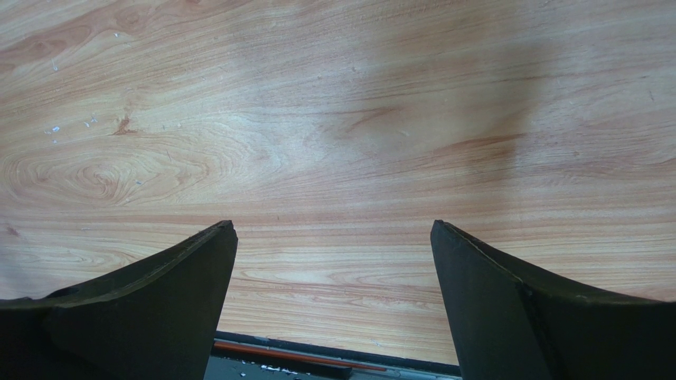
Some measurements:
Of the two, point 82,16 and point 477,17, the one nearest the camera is point 477,17.
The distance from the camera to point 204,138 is 219 mm.
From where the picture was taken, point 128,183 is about 266 mm away.
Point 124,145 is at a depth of 247 mm.
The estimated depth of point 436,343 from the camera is 235 mm.
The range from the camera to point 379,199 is 196 mm.
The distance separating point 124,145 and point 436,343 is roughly 264 mm.
